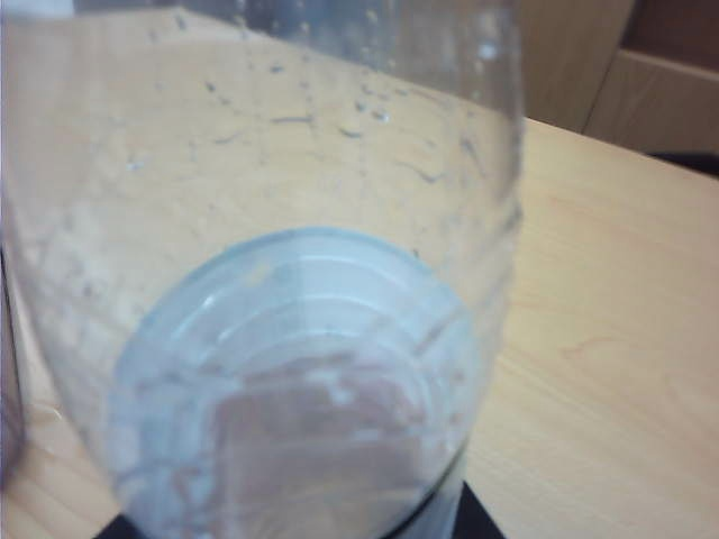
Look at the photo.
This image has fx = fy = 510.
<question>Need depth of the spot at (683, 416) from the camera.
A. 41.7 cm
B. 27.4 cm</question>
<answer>B</answer>
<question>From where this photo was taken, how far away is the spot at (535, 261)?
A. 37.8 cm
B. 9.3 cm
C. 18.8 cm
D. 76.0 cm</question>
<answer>A</answer>
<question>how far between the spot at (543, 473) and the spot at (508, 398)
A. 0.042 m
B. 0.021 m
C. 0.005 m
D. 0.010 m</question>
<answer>A</answer>
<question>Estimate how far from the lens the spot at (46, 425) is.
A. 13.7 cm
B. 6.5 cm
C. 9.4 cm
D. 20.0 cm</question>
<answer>D</answer>
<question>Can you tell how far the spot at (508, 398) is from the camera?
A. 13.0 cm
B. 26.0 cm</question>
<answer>B</answer>
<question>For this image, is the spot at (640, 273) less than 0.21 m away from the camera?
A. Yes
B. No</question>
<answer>B</answer>
